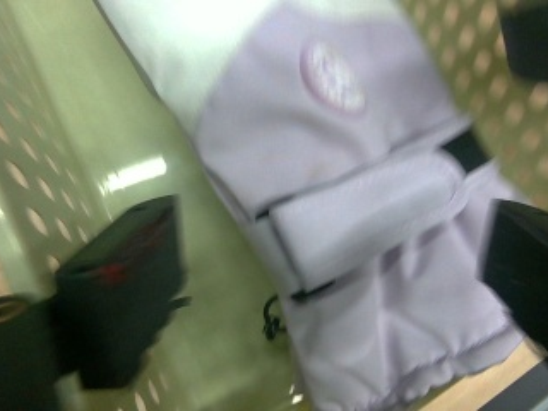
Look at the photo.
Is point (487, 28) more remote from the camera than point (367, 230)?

yep

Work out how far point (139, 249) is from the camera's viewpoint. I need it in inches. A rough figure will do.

I'd estimate 3 inches.

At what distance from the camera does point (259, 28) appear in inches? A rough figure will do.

I'd say 5 inches.

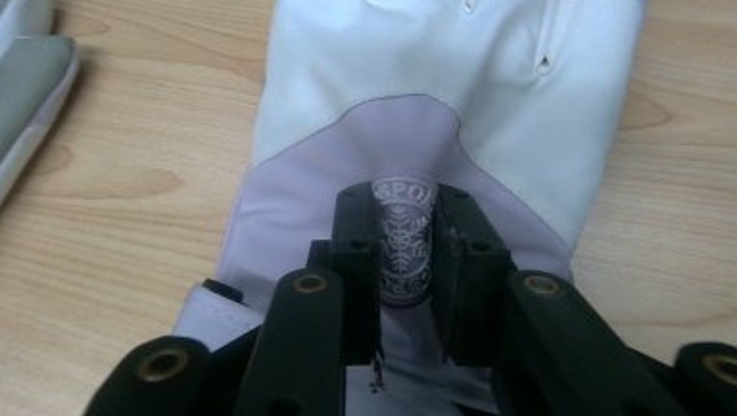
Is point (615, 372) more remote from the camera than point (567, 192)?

nope

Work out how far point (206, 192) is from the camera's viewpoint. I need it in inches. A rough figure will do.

I'd estimate 6 inches.

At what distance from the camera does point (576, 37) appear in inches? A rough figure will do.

I'd say 5 inches.

